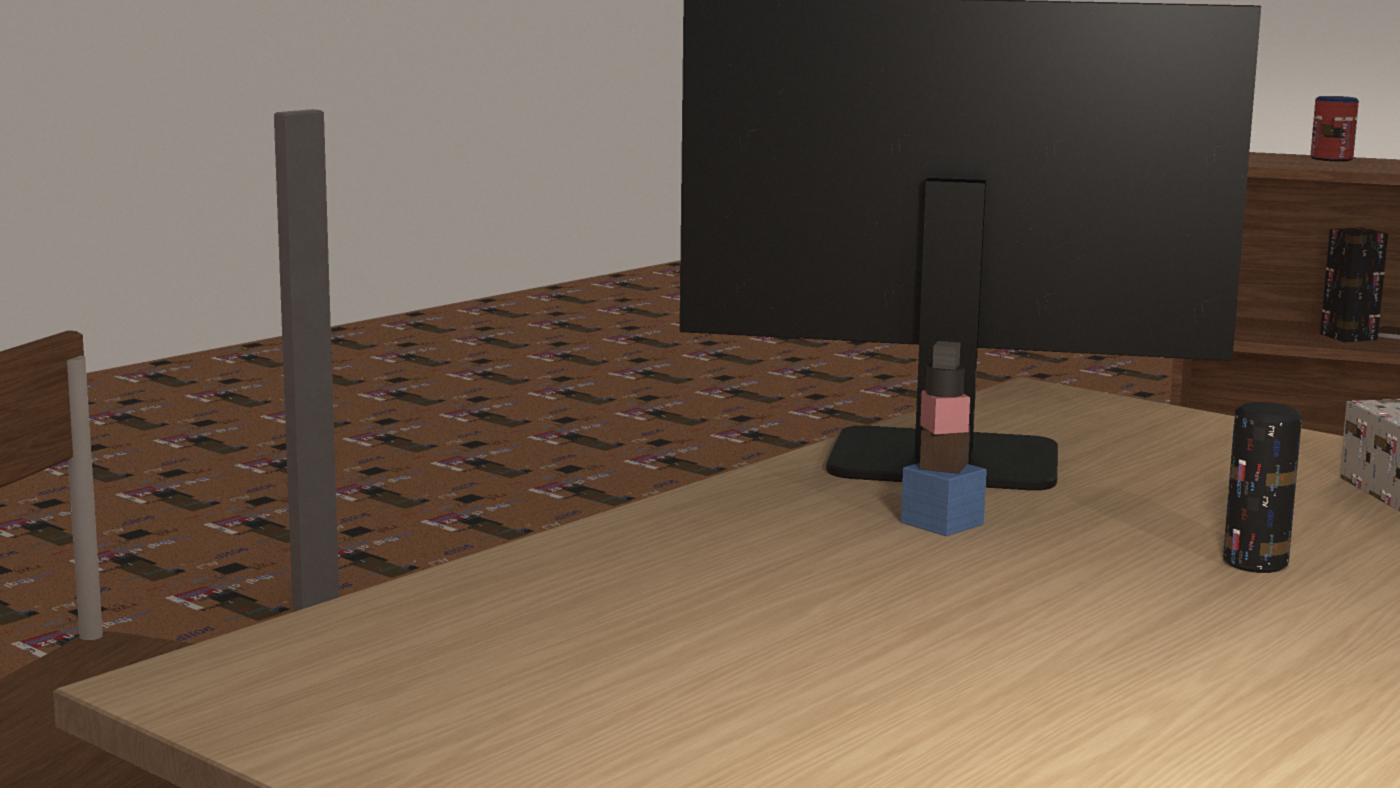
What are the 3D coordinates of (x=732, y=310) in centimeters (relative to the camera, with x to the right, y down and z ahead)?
(3.2, -8.2, 192.5)

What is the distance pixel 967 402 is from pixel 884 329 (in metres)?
0.230

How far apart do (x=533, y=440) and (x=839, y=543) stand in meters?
3.522

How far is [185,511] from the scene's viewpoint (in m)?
4.501

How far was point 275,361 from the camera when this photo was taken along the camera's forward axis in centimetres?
599.8

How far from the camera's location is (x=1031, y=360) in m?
6.162

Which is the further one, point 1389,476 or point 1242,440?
point 1389,476

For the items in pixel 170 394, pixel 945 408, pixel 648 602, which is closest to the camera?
pixel 648 602

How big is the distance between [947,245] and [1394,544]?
1.580 feet

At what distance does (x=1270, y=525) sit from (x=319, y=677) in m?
0.773

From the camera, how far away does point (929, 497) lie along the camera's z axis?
169.8 cm

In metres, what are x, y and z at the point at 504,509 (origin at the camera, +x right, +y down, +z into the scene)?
(-0.456, 0.269, 4.551)

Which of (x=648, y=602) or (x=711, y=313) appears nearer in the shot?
(x=648, y=602)

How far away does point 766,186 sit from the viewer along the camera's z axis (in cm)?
189.0

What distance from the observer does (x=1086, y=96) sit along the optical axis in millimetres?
1815

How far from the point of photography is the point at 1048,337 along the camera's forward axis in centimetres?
187.4

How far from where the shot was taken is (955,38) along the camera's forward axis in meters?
1.825
